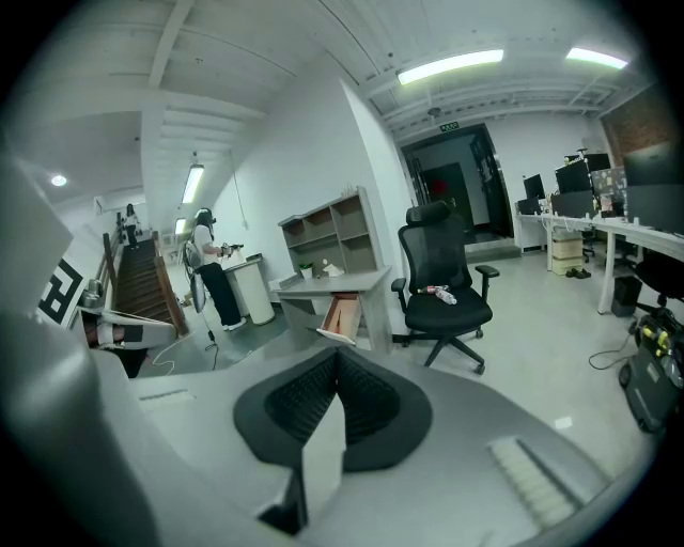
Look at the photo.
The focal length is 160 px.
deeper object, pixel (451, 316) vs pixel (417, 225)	pixel (417, 225)
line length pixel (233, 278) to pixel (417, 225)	2.07 meters
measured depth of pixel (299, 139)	1.23 meters
